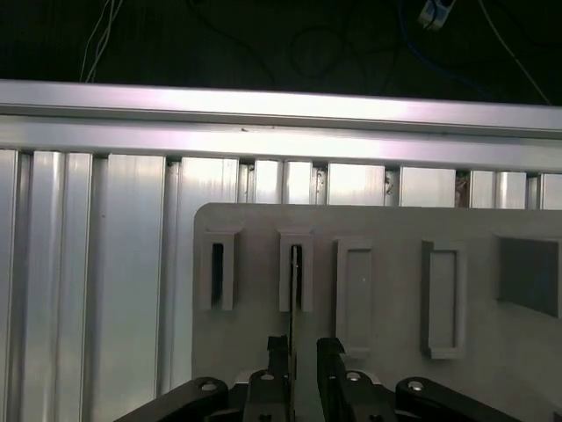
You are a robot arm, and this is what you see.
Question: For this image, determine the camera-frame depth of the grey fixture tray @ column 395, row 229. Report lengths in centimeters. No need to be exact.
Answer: 18 cm

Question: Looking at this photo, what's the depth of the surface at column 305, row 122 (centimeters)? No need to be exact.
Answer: 19 cm

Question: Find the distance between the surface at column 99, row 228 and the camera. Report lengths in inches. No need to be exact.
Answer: 7 in

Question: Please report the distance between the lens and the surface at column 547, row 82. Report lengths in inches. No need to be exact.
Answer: 41 in

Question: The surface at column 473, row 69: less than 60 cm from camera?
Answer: no

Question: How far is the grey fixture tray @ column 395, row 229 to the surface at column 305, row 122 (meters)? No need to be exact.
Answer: 0.08 m

